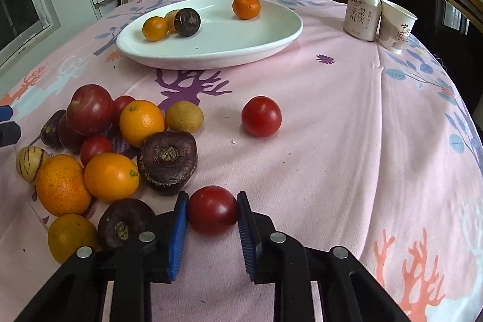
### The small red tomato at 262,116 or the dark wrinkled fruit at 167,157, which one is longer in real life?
The dark wrinkled fruit.

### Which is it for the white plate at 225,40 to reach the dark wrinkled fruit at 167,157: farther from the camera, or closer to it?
Closer.

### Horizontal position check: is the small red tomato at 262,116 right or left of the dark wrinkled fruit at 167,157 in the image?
Right.

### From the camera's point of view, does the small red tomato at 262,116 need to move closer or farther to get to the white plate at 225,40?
Farther.

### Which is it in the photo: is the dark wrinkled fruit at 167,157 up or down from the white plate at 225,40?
Down.

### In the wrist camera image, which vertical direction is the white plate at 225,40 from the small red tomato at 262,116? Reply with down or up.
Up.

